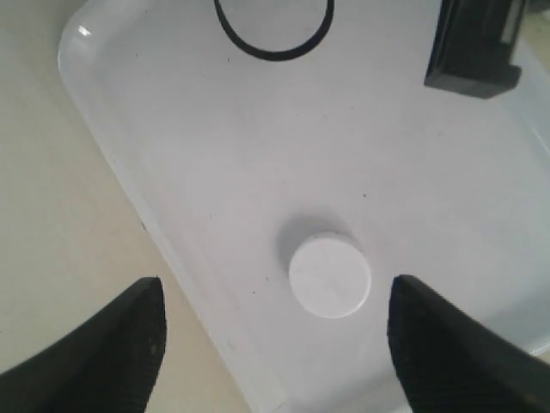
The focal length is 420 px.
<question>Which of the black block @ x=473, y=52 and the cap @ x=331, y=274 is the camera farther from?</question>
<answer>cap</answer>
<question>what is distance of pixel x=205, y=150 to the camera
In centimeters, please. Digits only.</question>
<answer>23.9</answer>
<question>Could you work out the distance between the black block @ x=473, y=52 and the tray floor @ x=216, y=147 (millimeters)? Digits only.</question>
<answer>154</answer>
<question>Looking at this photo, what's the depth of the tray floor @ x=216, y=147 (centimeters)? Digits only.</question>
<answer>23.8</answer>
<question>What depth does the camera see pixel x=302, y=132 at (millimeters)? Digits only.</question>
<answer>226</answer>
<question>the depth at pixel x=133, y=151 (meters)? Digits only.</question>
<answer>0.249</answer>
